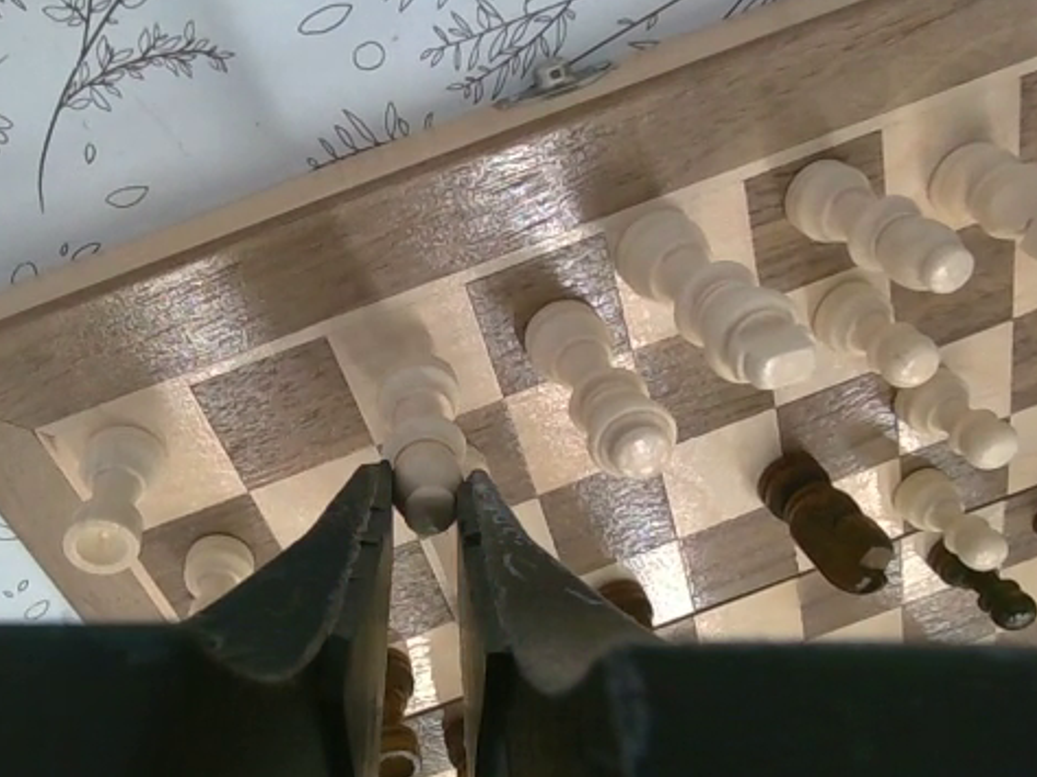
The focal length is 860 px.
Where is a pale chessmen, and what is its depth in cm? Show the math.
Location: (832, 202)
Edges: (859, 266), (898, 198)
Span in the image = √((898 − 859)² + (266 − 198)²) = 78 px
Real span ≈ 1.4 cm
Distance = focal length × real span ÷ span in the image = 860 × 1.4 ÷ 78 = 15.4 cm
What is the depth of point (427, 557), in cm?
21.0
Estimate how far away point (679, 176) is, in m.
0.173
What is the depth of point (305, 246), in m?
0.167
